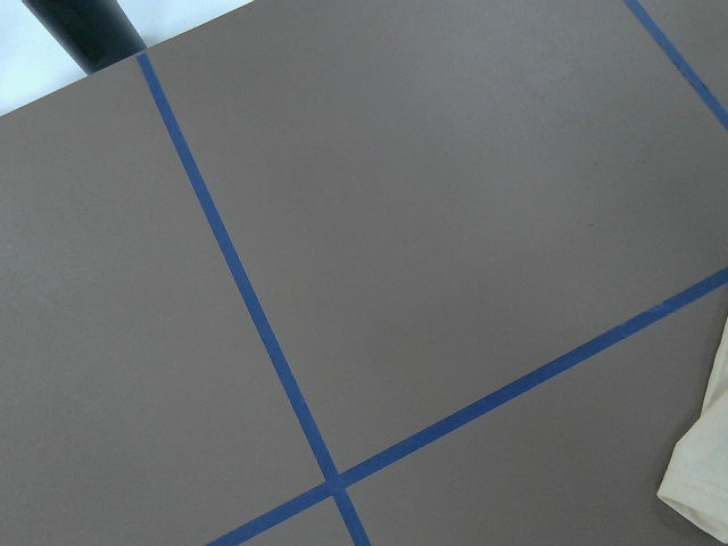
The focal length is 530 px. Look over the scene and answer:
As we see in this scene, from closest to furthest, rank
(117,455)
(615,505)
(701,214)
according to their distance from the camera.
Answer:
(615,505)
(117,455)
(701,214)

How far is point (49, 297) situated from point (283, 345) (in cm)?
18.9

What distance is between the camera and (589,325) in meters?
0.384

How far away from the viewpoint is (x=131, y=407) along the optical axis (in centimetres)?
38.5

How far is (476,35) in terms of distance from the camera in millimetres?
452

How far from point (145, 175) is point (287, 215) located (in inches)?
4.90

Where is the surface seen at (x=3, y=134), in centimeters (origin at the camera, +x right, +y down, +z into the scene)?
(-30.8, -12.1, 45.0)

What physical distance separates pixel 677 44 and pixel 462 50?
7.06 inches

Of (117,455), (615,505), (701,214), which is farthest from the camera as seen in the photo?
(701,214)

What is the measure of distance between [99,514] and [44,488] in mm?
45

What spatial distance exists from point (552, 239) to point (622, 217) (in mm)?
57

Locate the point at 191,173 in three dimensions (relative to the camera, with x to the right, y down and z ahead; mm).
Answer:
(-141, -84, 432)

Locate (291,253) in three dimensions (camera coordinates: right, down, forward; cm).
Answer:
(-5.6, -1.8, 41.0)

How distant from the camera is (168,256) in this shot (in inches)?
16.30

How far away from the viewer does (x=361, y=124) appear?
0.436 metres

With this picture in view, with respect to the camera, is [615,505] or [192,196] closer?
[615,505]

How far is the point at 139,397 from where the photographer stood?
0.386m

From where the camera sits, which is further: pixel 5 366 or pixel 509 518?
pixel 5 366

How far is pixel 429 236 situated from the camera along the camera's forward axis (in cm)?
40.8

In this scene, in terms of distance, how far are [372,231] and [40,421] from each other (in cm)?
28.2

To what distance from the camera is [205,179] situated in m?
0.430

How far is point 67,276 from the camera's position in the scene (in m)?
0.414
